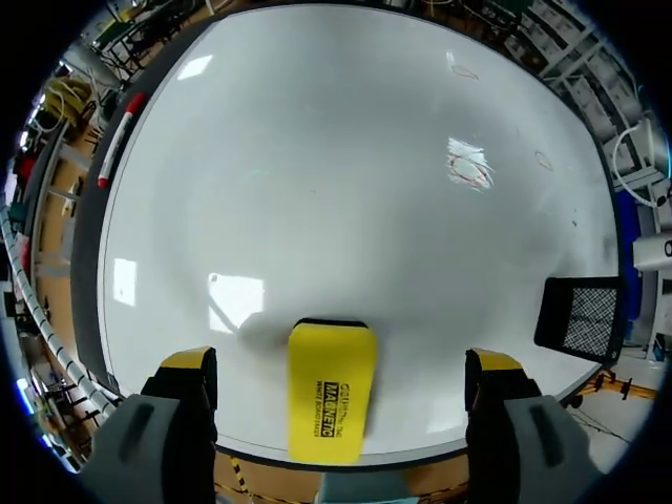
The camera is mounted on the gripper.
Input: How far off is the eraser @ (330,397) from the point at (429,267)? Answer in m. Leave out the unit.
Output: 0.107
Input: I'd like the distance from the camera to the point at (194,270). Answer in m. Leave out the unit.
Output: 0.136
Input: Report the depth value at the eraser @ (330,397). Answer in m. Leave out the unit.
Output: 0.109
